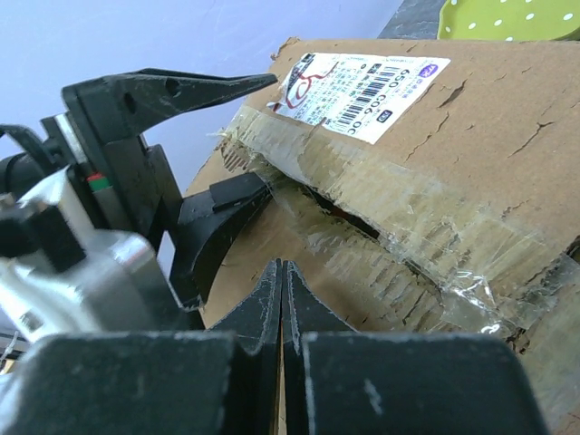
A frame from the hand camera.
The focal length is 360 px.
Question: is pixel (497,258) closer than 0.04 meters to the camera
a: Yes
b: No
Answer: b: No

Question: What's the camera depth reading for pixel (290,297)?
a: 0.102 meters
b: 0.066 meters
c: 0.240 meters
d: 0.156 meters
Answer: a: 0.102 meters

Question: In this picture, how far from the camera is pixel (232,160)?
a: 0.224 meters
b: 0.440 meters
c: 0.866 meters
Answer: a: 0.224 meters

Question: More than 0.073 meters between the camera and pixel (366,65)?
a: Yes
b: No
Answer: a: Yes

Question: How far does pixel (441,264) lie from the point of view of this shot?
a: 0.104 meters
b: 0.052 meters
Answer: a: 0.104 meters

